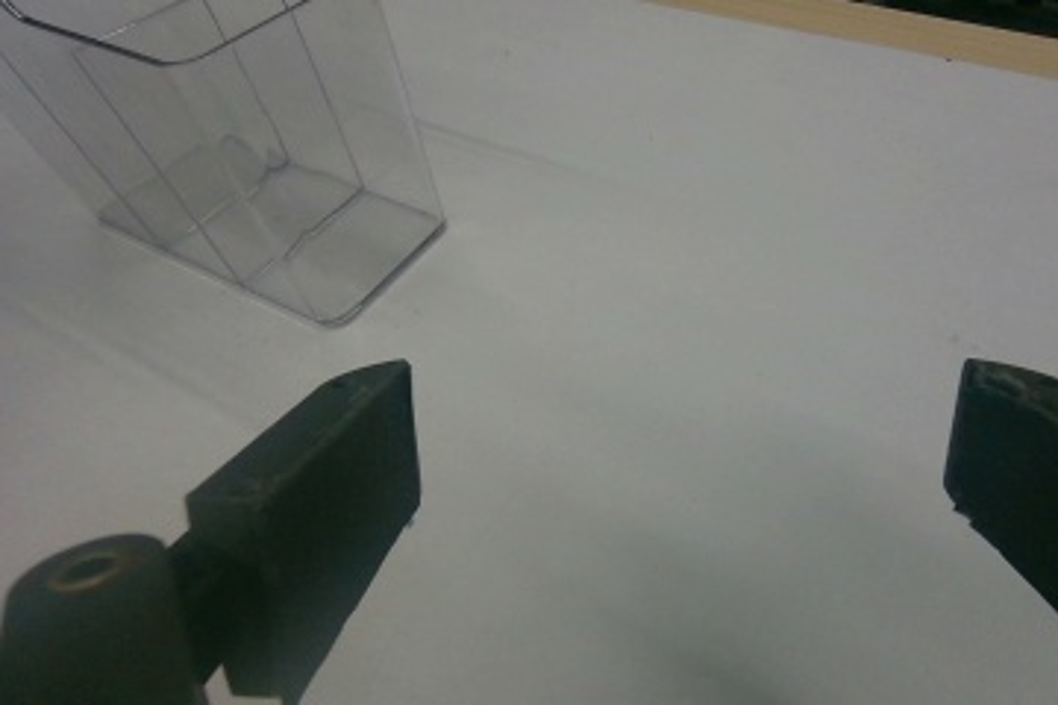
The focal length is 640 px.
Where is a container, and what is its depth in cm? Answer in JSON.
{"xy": [213, 110], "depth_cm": 14.1}
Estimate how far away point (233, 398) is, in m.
0.186
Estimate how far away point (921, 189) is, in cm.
23.1
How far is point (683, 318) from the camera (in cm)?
19.8
